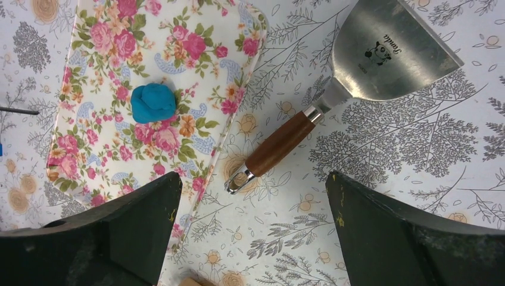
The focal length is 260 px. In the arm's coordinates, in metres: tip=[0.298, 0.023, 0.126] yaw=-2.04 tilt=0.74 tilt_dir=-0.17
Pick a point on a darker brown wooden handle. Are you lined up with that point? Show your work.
Darker brown wooden handle: at (284, 139)
Going straight down, the gripper lands at: (283, 146)
Error right in the picture ≈ 0.002 m
Error up in the picture ≈ 0.007 m
Picture right, in the arm's axes = (cos(yaw), sin(yaw)) = (cos(-2.04), sin(-2.04)) = (-0.452, -0.892)
Picture up, in the arm's axes = (-sin(yaw), cos(yaw)) = (0.892, -0.452)
Move = error right · picture right + error up · picture up = 0.002 · (-0.452, -0.892) + 0.007 · (0.892, -0.452) = (0.005, -0.005) m
Target = tip + move = (0.298, 0.023) + (0.005, -0.005) = (0.303, 0.018) m
Length of the move = √(0.005² + (-0.005)²) = 0.007 m
Lined up (within 0.02 m)? 0.007 < 0.02, so yes
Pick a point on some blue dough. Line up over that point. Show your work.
Blue dough: at (153, 98)
Going straight down, the gripper lands at: (283, 146)
Error right in the picture ≈ -0.129 m
Error up in the picture ≈ 0.047 m
Picture right, in the arm's axes = (cos(yaw), sin(yaw)) = (cos(-2.04), sin(-2.04)) = (-0.452, -0.892)
Picture up, in the arm's axes = (-sin(yaw), cos(yaw)) = (0.892, -0.452)
Move = error right · picture right + error up · picture up = -0.129 · (-0.452, -0.892) + 0.047 · (0.892, -0.452) = (0.100, 0.094) m
Target = tip + move = (0.298, 0.023) + (0.100, 0.094) = (0.398, 0.117) m
Length of the move = √(0.100² + 0.094²) = 0.137 m
Already lined up (within 0.02 m)? 0.137 ≥ 0.02, so no
